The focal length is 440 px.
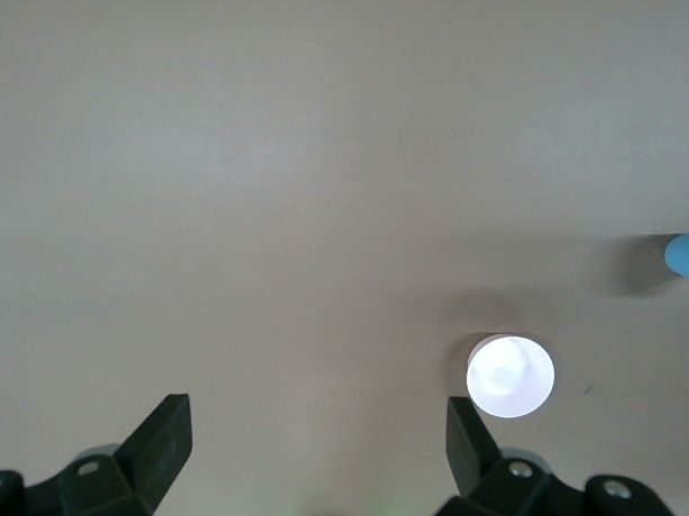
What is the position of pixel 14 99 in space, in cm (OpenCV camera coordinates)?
(-46.2, -22.2, 60.4)

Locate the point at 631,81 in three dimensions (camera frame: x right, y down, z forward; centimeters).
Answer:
(37.4, -23.0, 56.1)

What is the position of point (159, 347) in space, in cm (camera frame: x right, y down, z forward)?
(-28.0, 13.6, 65.8)

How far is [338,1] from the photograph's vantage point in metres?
0.562

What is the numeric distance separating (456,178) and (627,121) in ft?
0.772

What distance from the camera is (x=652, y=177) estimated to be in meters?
0.580

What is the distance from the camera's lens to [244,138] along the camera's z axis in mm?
599

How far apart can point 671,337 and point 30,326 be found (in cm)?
95.1

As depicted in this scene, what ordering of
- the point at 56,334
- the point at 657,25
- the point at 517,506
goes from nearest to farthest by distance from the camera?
the point at 517,506 < the point at 657,25 < the point at 56,334

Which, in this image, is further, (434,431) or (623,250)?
(434,431)

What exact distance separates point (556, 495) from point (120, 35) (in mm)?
695

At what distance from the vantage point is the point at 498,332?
2.060ft

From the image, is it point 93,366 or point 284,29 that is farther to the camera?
point 93,366

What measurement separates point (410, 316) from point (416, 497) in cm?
29.7

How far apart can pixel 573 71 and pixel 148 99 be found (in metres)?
0.571

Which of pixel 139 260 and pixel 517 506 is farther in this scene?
pixel 139 260

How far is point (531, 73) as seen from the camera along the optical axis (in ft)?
1.855

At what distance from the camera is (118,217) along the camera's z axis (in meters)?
0.627

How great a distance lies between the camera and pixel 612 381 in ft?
2.073

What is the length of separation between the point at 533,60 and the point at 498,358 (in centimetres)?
40.8

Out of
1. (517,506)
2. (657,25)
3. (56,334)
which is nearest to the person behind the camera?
(517,506)

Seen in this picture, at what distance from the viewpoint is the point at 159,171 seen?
2.008 ft

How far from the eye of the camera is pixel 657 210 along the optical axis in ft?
1.926
